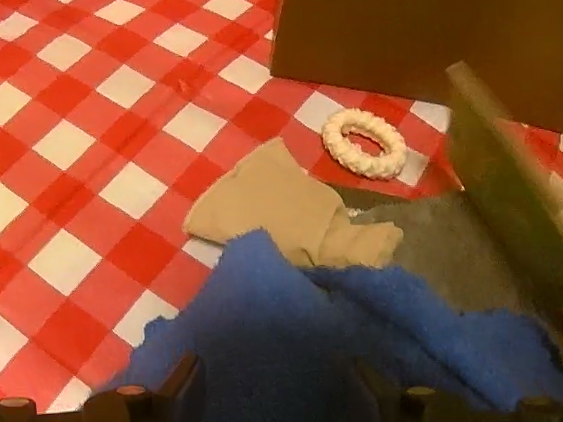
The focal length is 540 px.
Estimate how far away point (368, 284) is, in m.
0.198
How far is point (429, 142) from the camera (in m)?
0.322
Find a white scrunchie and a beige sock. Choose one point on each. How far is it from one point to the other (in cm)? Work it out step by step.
White scrunchie: pixel (384, 166), depth ≈ 29.2 cm
Beige sock: pixel (264, 193), depth ≈ 24.5 cm
Offset in the image plane ≈ 6.8 cm
Depth offset = 29.2 − 24.5 = 4.7 cm
Total distance = √(offset in the image plane² + depth offset²) = √(6.8² + 4.7²) = 8.3 cm
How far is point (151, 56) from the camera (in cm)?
32.2
